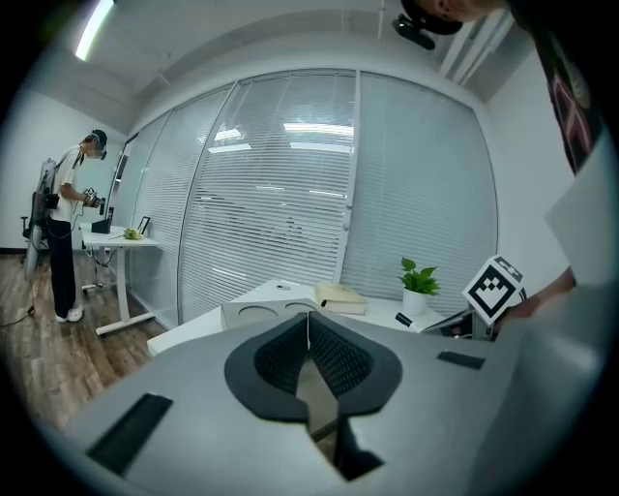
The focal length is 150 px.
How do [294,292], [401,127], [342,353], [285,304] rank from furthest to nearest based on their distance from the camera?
[401,127] > [294,292] > [285,304] > [342,353]

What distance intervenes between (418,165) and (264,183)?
892mm

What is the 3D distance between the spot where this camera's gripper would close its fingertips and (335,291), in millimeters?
478

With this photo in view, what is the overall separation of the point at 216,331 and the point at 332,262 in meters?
0.571

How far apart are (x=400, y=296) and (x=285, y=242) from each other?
66.2 centimetres

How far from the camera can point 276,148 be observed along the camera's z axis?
78.2cm

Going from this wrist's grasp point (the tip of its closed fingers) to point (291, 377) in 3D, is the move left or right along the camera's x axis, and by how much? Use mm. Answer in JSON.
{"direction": "left", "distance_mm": 19}

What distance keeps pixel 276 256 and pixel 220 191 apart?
578 millimetres

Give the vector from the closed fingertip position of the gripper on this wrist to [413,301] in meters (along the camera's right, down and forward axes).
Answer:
(0.397, 0.165, 0.357)

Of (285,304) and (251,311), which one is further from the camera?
(285,304)

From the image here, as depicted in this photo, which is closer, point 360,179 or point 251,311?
point 251,311

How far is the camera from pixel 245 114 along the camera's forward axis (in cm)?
84.1

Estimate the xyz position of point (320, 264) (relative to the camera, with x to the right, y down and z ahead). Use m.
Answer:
(0.064, 0.101, 0.722)

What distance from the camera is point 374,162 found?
69.3 cm

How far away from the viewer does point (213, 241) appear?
829mm

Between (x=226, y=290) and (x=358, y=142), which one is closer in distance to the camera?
(x=358, y=142)

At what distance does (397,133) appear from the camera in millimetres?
671

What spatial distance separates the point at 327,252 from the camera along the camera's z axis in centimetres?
71.9

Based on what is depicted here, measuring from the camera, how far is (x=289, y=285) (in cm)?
69.7

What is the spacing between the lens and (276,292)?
56.7 centimetres

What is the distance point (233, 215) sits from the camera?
80.9cm

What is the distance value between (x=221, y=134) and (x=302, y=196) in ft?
2.866

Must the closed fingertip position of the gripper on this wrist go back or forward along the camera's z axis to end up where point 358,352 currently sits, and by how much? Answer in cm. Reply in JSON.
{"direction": "back", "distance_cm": 4.9}

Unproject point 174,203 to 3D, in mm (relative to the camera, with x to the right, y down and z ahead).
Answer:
(-1065, -328, 904)

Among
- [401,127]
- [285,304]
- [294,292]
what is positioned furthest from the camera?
[401,127]

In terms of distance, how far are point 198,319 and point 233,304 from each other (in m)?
0.094

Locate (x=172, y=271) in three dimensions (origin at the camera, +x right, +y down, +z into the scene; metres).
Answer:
(-1.057, 0.211, 0.890)
